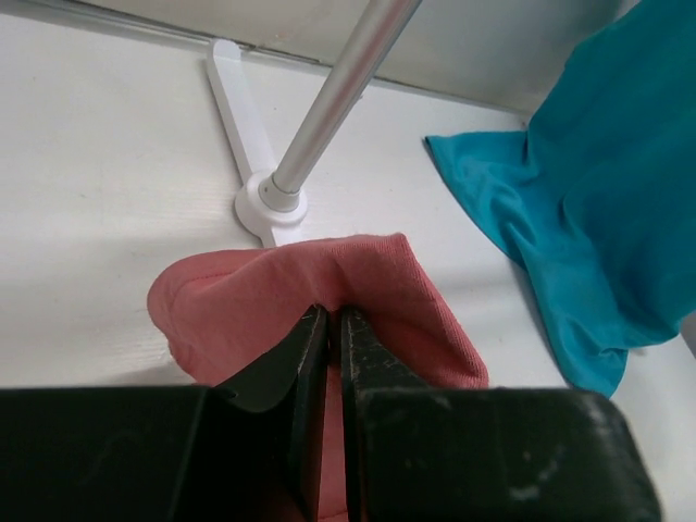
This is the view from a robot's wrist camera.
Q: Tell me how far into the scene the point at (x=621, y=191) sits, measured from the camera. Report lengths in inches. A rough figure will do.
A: 22 in
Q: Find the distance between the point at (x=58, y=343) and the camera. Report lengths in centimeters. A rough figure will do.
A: 26 cm
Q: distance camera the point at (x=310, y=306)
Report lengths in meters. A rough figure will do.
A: 0.15 m
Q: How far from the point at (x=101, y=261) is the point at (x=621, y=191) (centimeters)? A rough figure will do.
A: 60 cm
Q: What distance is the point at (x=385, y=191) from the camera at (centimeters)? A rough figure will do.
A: 46 cm
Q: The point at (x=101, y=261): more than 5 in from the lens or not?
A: yes
